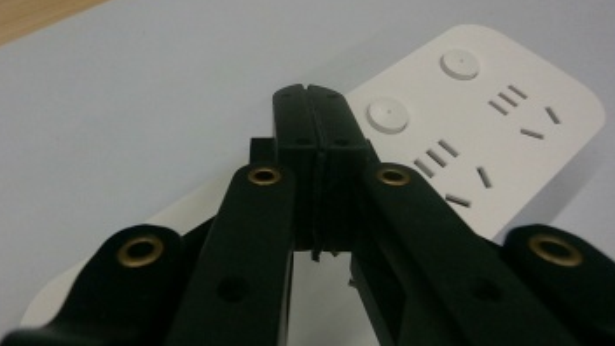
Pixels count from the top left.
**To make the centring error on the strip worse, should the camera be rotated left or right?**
Left.

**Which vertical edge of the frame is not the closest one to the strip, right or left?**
Left.

